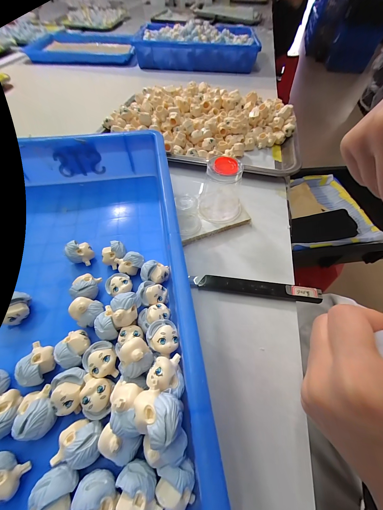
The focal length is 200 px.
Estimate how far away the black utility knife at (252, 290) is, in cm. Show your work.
Opposite edges: (199, 281), (322, 296)
True size across the line of sight ≈ 12.7 cm
Apparent size = √((322 - 199)² + (296 - 281)²) = 124 px
Distance = focal length × true size / apparent size = 200 × 12.7 / 124 = 20.5 cm
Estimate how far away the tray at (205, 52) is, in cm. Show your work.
Opposite edges: (134, 45), (261, 50)
True size across the line of sight ≈ 38.8 cm
Apparent size = √((261 - 134)² + (50 - 45)²) = 127 px
Distance = focal length × true size / apparent size = 200 × 38.8 / 127 = 61.1 cm
